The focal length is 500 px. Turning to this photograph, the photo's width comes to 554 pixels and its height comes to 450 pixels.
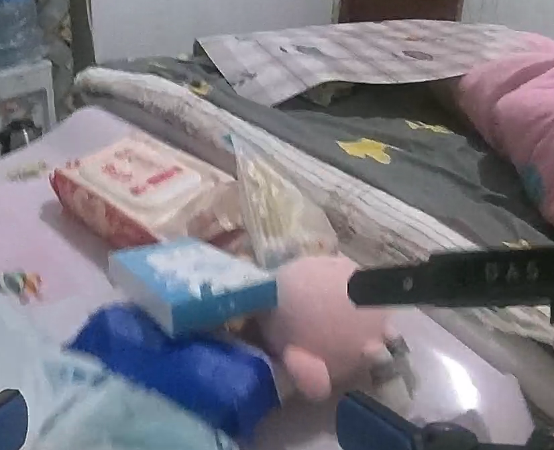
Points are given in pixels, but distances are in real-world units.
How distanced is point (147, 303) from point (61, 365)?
81 millimetres

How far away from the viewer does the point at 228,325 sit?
306 mm

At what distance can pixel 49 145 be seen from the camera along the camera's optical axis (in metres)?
0.624

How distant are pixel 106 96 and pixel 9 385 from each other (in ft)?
2.012

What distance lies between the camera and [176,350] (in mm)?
266

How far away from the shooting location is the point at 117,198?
0.430m

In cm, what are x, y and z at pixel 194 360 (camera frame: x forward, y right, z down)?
(26.3, -4.4, 7.4)

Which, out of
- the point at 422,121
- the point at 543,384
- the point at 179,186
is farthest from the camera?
the point at 422,121

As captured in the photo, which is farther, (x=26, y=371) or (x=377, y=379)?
(x=377, y=379)

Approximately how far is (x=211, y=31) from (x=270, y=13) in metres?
0.427

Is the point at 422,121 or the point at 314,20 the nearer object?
the point at 422,121

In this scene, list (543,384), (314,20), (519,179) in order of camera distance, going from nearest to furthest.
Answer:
(543,384) < (519,179) < (314,20)

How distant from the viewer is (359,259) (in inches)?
17.86

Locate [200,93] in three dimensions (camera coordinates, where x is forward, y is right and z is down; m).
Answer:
(0.620, -0.093, -0.169)

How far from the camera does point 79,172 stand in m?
0.465

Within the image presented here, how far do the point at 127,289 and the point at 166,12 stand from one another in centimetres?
206.4

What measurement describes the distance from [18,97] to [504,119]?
4.927ft

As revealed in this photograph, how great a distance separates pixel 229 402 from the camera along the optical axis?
0.247 metres

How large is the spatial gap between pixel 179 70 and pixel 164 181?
0.405 metres

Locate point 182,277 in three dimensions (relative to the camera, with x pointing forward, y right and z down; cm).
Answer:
(29.2, -5.6, 3.1)

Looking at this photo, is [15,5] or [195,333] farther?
[15,5]

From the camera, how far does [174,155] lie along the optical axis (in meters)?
0.489

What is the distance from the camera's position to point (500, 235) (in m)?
0.474
